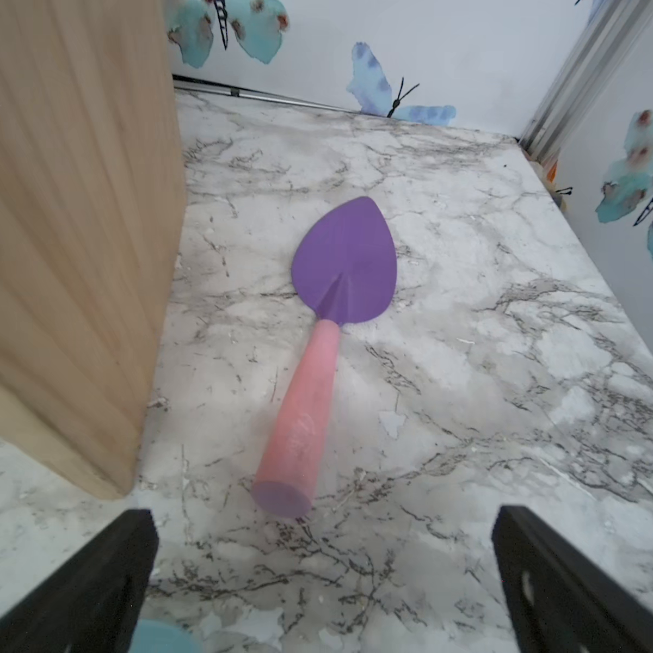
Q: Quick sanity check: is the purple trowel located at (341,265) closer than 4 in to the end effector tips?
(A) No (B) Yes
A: (A)
